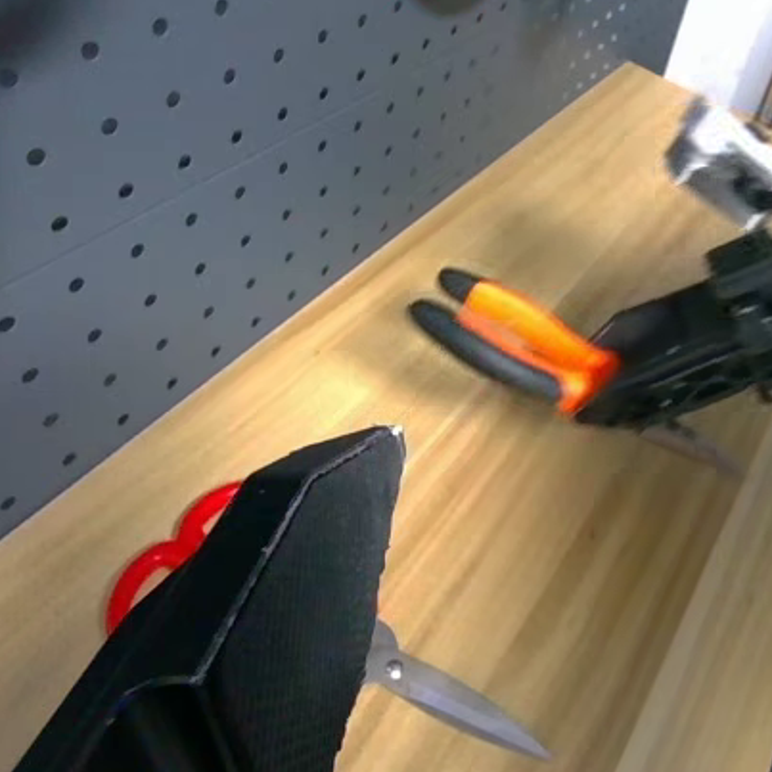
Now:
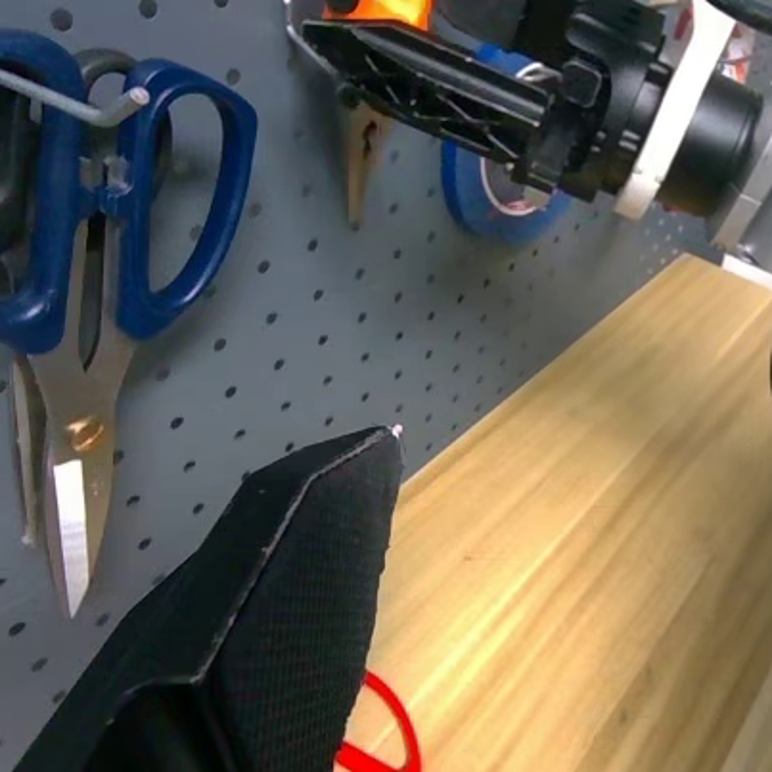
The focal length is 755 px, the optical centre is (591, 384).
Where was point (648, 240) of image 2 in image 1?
[594, 35]
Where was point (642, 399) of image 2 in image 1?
[592, 209]
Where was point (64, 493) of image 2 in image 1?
out of view
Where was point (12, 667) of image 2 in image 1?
out of view
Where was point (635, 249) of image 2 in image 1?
[581, 43]
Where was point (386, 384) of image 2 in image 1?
[306, 157]
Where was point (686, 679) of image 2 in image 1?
[657, 492]
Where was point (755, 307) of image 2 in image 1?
hidden
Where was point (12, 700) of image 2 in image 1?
out of view
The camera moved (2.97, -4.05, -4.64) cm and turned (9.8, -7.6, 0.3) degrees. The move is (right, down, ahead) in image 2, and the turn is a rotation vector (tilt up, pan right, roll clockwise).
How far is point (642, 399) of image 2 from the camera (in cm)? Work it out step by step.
Same point in image 1: (592, 209)
Lens distortion: small
Corrected for the turn = (592, 209) rotated by (-9.8, 7.6, -0.3) degrees = (691, 340)
Shift in y = 340 - 399 = -59 px
Pixels from centre = 340 - 384 = -44 px
Depth = (focal length * move down - pixels from centre * move ahead) / shift = (755 * (-4.05) - (-44) * (-4.64)) / (-59) = (-3057.75 - 204.16) / (-59) = -3261.91 / (-59) = 55.3 cm
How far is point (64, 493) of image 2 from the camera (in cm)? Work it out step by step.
Same point in image 1: out of view, so can't triangulate
Depth ~ 21.6 cm
